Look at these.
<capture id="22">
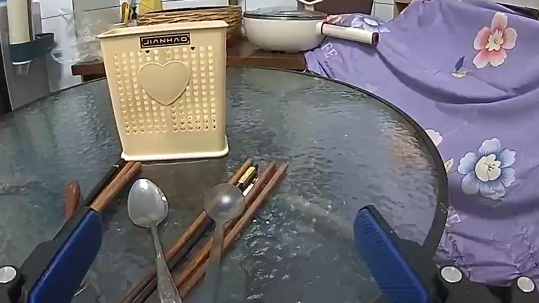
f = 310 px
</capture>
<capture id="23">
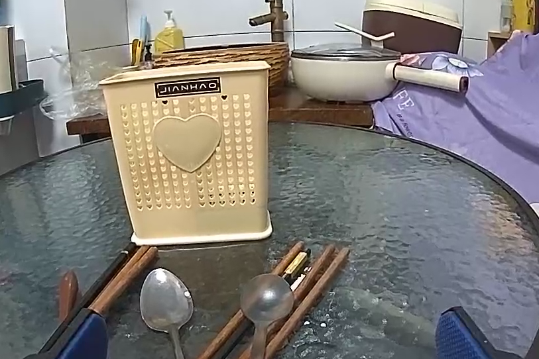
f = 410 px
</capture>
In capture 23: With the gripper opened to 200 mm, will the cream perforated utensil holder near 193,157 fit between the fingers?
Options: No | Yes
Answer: Yes
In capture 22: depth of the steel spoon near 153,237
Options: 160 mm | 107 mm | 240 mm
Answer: 240 mm
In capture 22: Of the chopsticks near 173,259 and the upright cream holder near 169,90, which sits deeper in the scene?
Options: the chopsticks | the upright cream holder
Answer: the upright cream holder
